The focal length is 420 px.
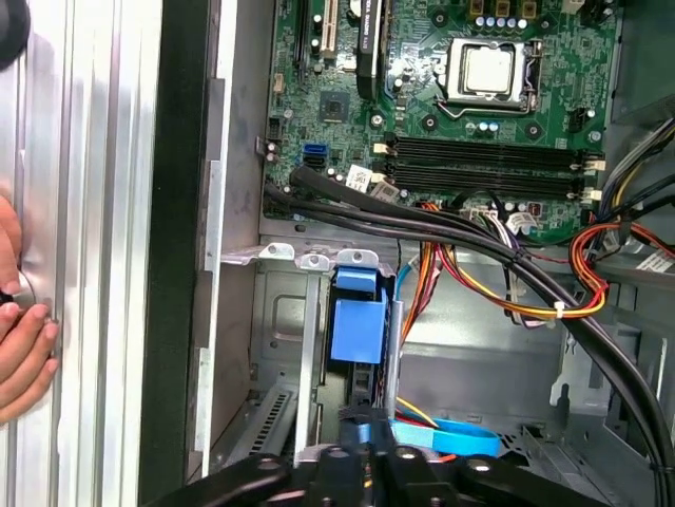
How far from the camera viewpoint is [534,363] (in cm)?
32.9

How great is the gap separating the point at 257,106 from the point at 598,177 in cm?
24.4

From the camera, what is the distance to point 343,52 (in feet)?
1.001

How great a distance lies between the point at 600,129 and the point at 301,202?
0.224 m

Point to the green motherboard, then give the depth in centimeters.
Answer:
(444, 116), 30.5 centimeters

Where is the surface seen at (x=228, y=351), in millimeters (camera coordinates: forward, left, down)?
(271, 71, 60)

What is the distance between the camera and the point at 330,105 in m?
0.309

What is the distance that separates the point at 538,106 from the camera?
11.83 inches

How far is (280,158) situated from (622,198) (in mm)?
249

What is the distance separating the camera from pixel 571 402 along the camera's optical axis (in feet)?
0.888

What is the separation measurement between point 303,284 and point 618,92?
0.903 feet

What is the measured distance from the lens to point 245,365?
1.029ft

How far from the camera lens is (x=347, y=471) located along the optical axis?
96 mm

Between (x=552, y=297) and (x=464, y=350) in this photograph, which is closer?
(x=552, y=297)

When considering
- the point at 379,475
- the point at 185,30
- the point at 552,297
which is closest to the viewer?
the point at 379,475

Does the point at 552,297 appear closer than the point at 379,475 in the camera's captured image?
No

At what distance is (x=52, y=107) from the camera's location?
13.49 inches

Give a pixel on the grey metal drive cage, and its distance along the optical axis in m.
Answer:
(276,349), 0.336 m

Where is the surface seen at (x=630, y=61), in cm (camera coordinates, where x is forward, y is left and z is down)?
(29.5, -20.9, -14.0)

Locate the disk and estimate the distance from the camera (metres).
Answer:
(359, 331), 0.176 metres
